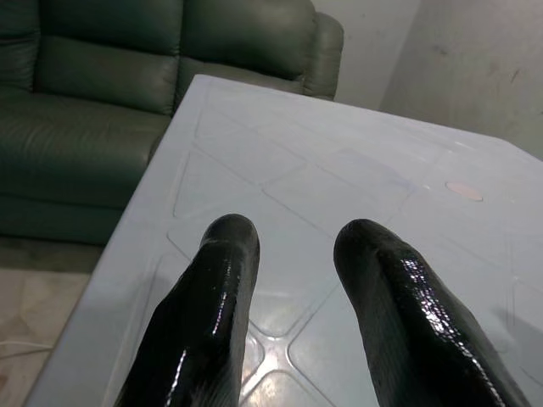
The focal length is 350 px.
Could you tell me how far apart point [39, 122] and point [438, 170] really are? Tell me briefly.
~102 centimetres
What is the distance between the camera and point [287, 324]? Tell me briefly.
Somewhere near 19 centimetres.
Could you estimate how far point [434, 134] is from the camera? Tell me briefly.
It's roughly 75 centimetres from the lens.
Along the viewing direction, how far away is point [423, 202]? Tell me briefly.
Estimated at 40 centimetres.
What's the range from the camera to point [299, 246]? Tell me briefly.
26 centimetres from the camera.
